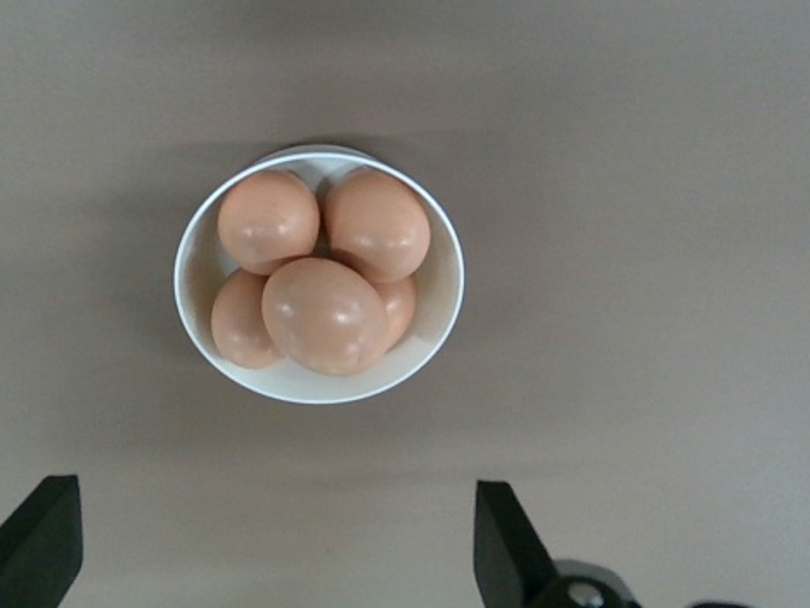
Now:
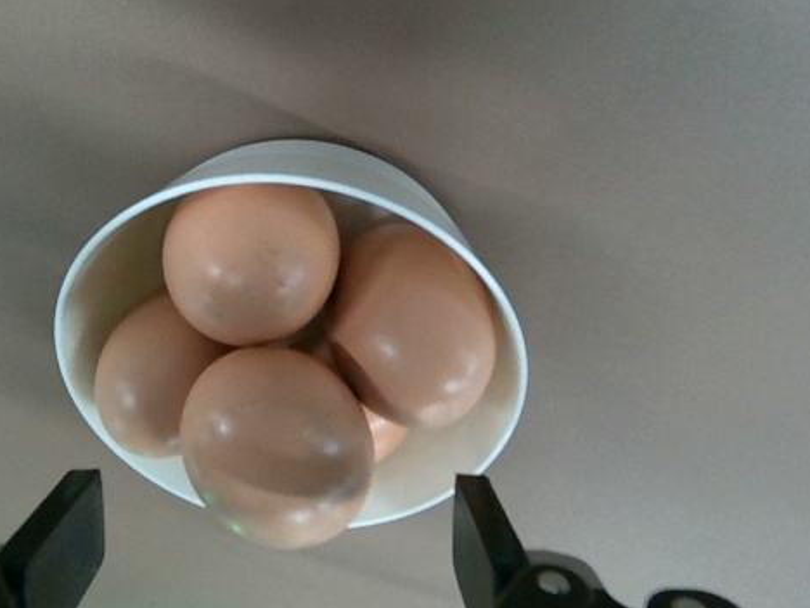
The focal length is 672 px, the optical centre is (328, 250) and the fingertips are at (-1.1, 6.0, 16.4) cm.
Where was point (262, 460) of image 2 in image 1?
[315, 319]
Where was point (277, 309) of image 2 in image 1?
[290, 238]
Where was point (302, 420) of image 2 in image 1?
[329, 290]
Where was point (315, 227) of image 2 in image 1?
[294, 188]
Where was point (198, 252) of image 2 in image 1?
[237, 225]
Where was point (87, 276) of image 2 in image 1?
[188, 266]
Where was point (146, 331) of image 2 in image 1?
[232, 293]
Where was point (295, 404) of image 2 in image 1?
[319, 282]
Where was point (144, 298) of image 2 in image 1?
[227, 278]
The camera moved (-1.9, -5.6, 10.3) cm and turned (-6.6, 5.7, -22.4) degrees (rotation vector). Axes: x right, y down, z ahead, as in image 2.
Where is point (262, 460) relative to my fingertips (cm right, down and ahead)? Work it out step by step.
Match in image 1: (315, 319)
Lens distortion: small
Corrected for the turn = (315, 319) rotated by (6.6, -5.7, 22.4) degrees = (239, 220)
Disparity in y = 220 - 460 = -240 px
Pixels from centre = 220 - 250 = -30 px
Depth = (focal length × move down - pixels from centre × move ahead) / disparity = (672 × (-5.6) - (-30) × 10.3) / (-240) = (-3763.2 - (-309)) / (-240) = -3454.2 / (-240) = 14.4 cm
Right of the camera = (x - centre x) × depth / focal length = (262 - 328) × 14.4 / 672 = -1.4 cm
Down from the camera = (y - centre y) × depth / focal length = (460 - 250) × 14.4 / 672 = 4.5 cm
From the fingertips = (right, down, depth) - fingertips = (-1.4, 4.5, 14.4) - (-1.1, 6.0, 16.4) = (-0.3, -1.5, -2.0) cm
Between the fingers? maybe
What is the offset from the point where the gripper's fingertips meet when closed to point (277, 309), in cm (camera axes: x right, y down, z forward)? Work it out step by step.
Match in image 1: (290, 238)
Lens distortion: small
Corrected for the turn = (290, 238) rotated by (6.6, -5.7, 22.4) degrees = (246, 134)
Disparity in y = 134 - 309 = -175 px
Pixels from centre = 134 - 250 = -116 px
Depth = (focal length × move down - pixels from centre × move ahead) / disparity = (672 × (-5.6) - (-116) × 10.3) / (-175) = (-3763.2 - (-1194.8)) / (-175) = -2568.4 / (-175) = 14.7 cm
Right of the camera = (x - centre x) × depth / focal length = (277 - 328) × 14.7 / 672 = -1.1 cm
Down from the camera = (y - centre y) × depth / focal length = (309 - 250) × 14.7 / 672 = 1.3 cm
From the fingertips = (right, down, depth) - fingertips = (-1.1, 1.3, 14.7) - (-1.1, 6.0, 16.4) = (0.0, -4.7, -1.7) cm
Between the fingers? no
